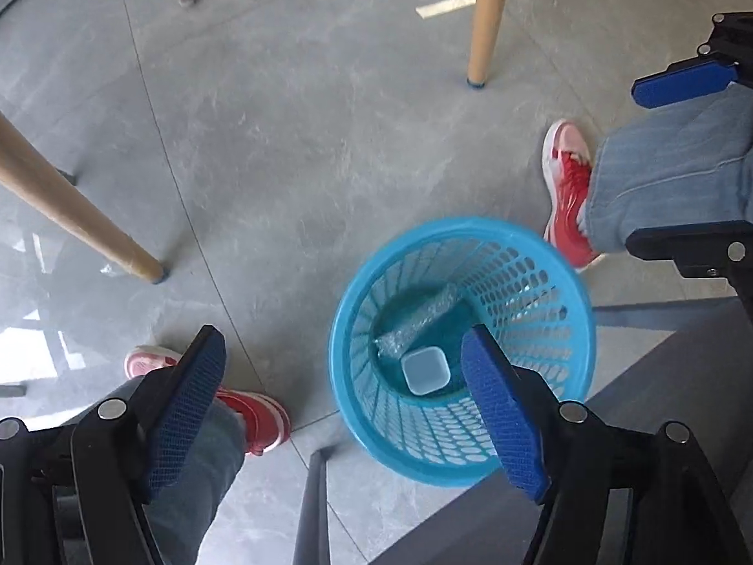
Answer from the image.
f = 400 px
In the comparison between the dark grey chair seat and the blue perforated waste basket, the closer to the camera is the dark grey chair seat.
The real width of the small pale-blue square cup is roughly 0.064 metres.
In the real scene, the blue perforated waste basket at (433,443) and the small pale-blue square cup at (425,372) are separated by 0.134 metres, point to point.
